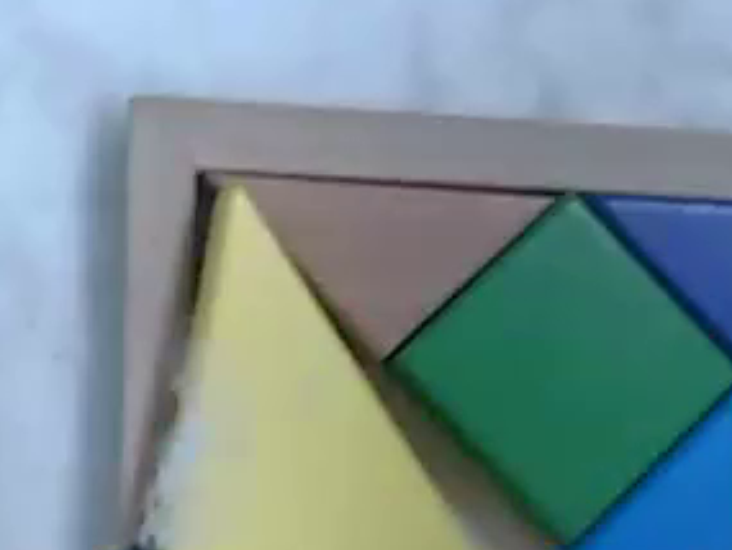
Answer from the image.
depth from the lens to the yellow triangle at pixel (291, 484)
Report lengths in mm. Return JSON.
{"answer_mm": 140}
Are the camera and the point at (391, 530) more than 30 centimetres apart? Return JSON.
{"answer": false}
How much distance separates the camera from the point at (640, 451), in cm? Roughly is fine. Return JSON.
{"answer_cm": 15}
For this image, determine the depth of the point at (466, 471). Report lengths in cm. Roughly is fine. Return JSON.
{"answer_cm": 15}
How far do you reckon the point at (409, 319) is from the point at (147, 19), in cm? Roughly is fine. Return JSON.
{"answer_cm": 5}
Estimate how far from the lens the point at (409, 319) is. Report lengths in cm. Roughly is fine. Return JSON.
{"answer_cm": 15}
